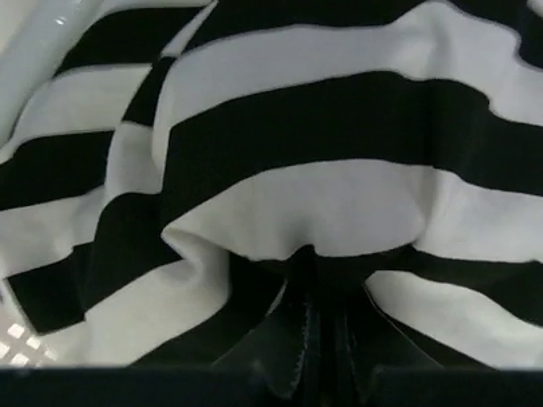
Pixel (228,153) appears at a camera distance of 4.8in.
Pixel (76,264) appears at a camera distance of 6.9in.
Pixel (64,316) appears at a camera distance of 6.9in.
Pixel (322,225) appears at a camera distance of 4.4in.
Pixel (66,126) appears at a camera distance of 7.3in.
